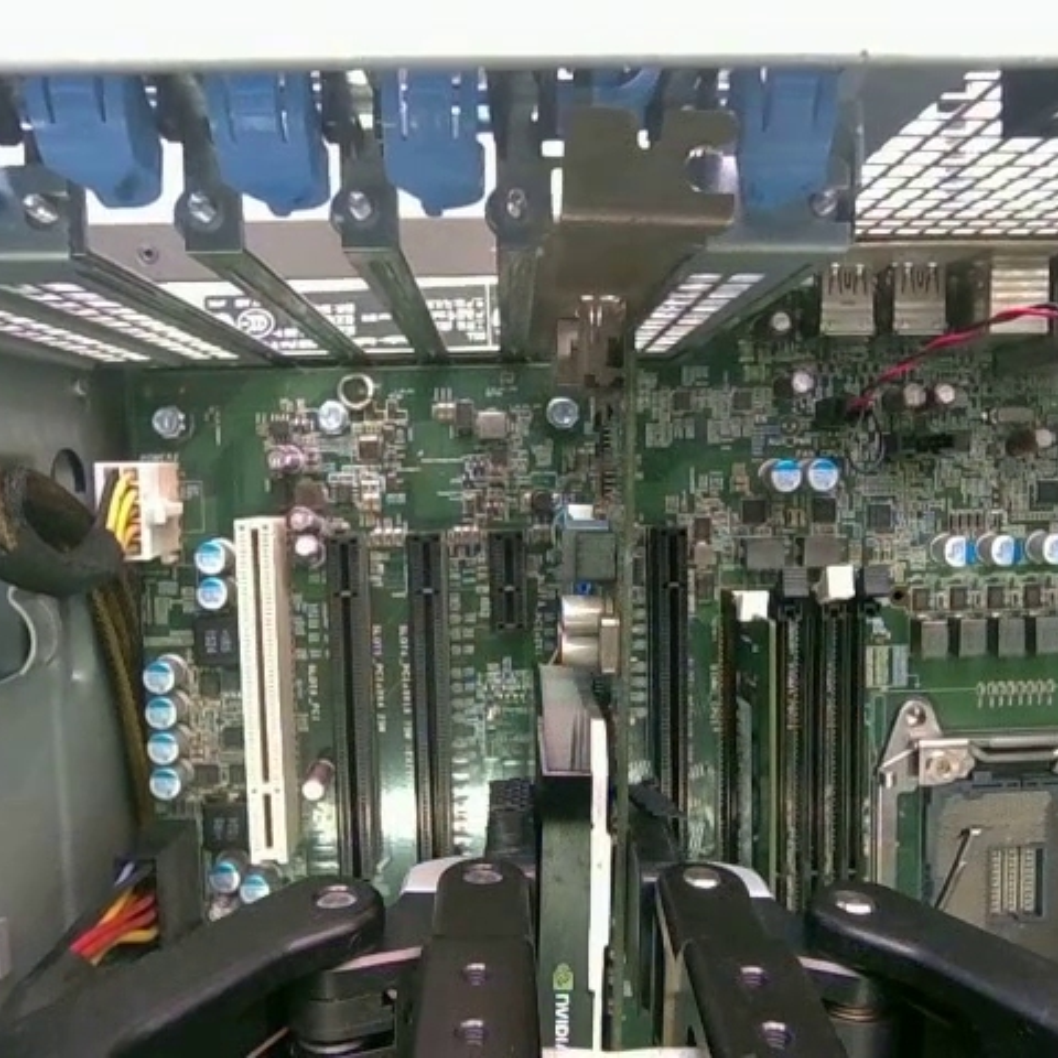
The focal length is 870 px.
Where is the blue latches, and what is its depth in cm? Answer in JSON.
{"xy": [263, 133], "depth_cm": 9.8}
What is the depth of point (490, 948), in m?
0.088
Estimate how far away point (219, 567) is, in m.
0.217
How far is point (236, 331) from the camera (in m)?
0.180
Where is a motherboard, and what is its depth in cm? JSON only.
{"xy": [869, 505], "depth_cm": 22.8}
